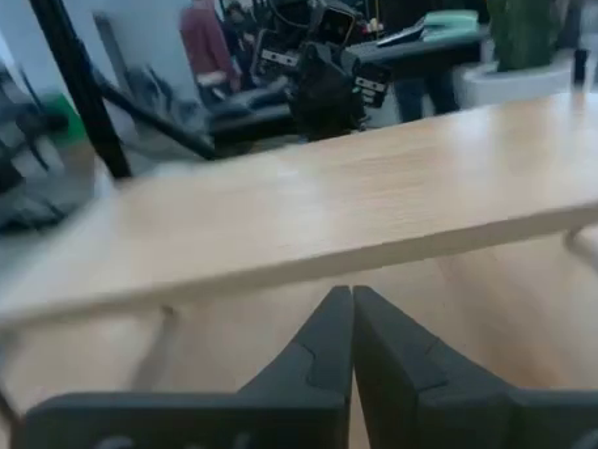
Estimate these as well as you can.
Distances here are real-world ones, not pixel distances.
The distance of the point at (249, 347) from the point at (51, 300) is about 7 in.
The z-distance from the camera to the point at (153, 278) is 8 in.
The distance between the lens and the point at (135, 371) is 14 in.
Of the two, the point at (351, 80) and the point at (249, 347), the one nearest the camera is the point at (249, 347).
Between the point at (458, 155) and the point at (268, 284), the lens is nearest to the point at (268, 284).
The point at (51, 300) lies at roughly 8 in from the camera.
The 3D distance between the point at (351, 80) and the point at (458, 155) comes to 13 in.
